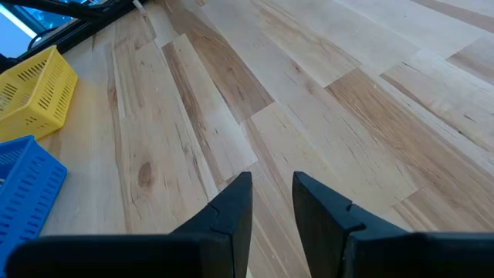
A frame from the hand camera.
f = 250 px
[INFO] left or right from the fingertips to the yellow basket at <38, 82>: Left
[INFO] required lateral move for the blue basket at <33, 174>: Left
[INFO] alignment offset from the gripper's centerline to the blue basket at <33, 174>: Left 24 cm, then down 7 cm
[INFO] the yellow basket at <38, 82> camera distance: 35 cm
